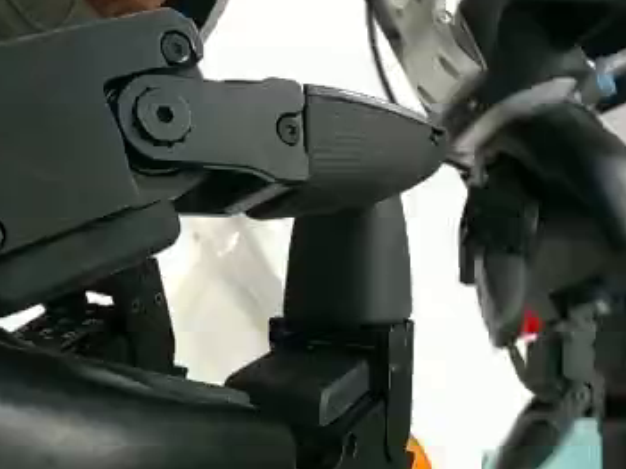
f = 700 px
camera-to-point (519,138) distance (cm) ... 25.5
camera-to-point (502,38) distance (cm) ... 25.0
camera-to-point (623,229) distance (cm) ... 22.9
